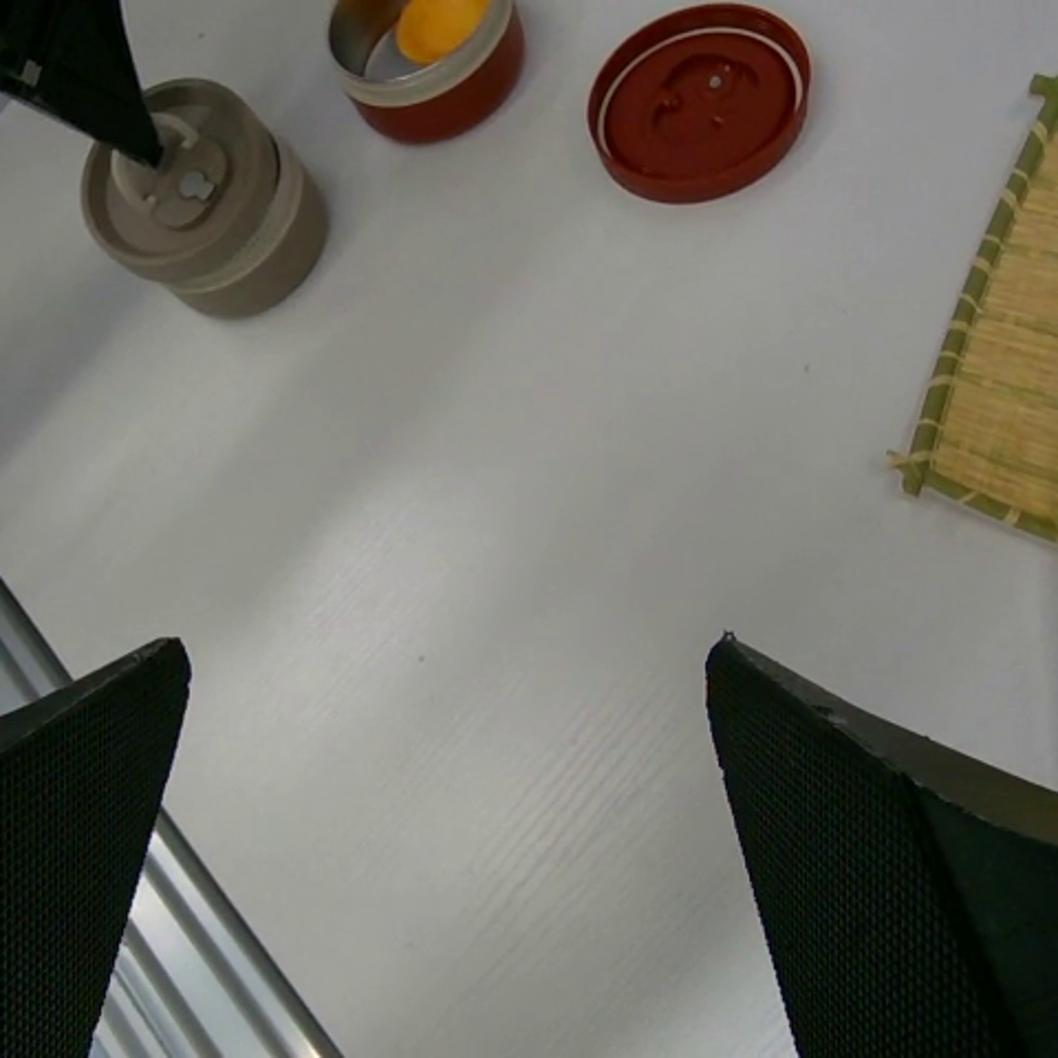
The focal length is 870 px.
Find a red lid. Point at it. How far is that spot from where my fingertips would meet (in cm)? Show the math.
Where the fingertips would meet: at (441, 653), depth ≈ 14.9 cm
Red lid: at (699, 98), depth ≈ 47.5 cm
Forward = object depth − fingertip depth = 47.5 − 14.9 = 32.6 cm
Right of the fingertips ≈ 13.5 cm
Down from the fingertips ≈ -26.3 cm
Total distance = √(forward² + right² + down²) = √(32.6² + 13.5² + (-26.3)²) = 44.0 cm
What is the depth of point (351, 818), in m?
0.427
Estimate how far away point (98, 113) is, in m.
0.430
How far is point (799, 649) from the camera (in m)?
0.381
